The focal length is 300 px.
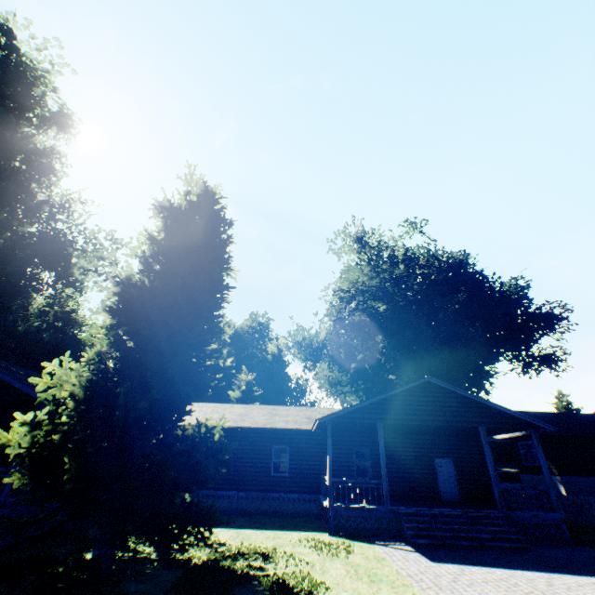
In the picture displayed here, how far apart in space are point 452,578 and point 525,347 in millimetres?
35977

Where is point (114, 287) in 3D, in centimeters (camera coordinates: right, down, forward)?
(-600, -32, 977)

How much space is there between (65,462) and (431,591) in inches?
368

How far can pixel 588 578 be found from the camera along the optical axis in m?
8.41

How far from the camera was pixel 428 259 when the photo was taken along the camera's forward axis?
35094mm

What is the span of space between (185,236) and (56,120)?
32963mm

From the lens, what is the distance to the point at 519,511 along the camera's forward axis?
13.0 metres

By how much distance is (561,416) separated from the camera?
99.0ft

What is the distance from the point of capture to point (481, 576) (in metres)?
8.22

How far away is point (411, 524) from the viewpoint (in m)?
12.0

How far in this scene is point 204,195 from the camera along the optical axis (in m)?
12.2

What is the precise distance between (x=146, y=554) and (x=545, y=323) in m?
39.2

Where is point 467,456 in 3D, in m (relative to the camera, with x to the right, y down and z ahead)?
(10.49, 9.80, 18.39)

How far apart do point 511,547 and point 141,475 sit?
1408 cm

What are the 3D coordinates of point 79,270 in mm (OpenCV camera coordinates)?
(-21137, -2659, 28844)

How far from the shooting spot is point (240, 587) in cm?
697

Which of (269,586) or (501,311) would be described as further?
(501,311)

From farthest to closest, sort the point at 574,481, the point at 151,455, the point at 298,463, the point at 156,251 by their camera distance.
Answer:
the point at 574,481 > the point at 298,463 > the point at 156,251 > the point at 151,455

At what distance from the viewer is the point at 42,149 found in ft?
103

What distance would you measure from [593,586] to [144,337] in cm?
1427

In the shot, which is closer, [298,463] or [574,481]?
[298,463]

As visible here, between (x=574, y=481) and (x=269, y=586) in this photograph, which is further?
(x=574, y=481)

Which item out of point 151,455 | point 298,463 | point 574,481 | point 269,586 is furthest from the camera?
point 574,481
